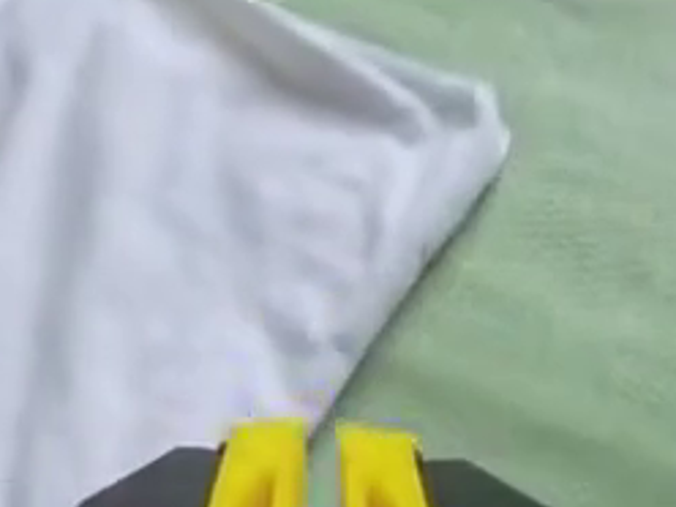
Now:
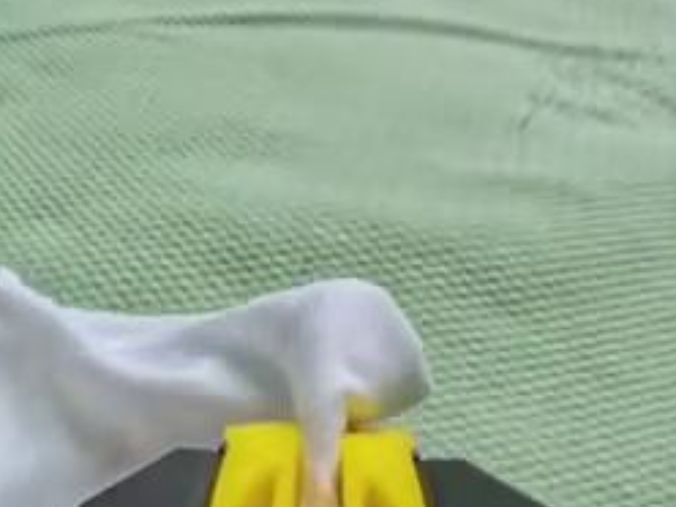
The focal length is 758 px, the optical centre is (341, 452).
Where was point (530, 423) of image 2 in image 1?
[587, 90]
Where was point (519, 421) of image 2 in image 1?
[578, 86]
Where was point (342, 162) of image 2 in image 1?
out of view
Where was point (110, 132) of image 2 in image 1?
out of view
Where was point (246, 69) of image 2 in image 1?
out of view
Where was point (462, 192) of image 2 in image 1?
out of view
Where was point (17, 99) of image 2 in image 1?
out of view
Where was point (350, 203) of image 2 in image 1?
out of view
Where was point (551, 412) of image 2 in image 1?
[605, 88]
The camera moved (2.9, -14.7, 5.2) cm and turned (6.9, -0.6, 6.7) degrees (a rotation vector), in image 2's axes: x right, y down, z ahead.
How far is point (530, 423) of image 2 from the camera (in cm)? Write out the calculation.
In image 1: (587, 90)
Lens distortion: too large to triangulate
Depth by eye ~ 33.2 cm
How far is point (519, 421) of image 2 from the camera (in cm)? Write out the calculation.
In image 1: (578, 86)
Lens distortion: too large to triangulate
Depth by eye ~ 33.2 cm
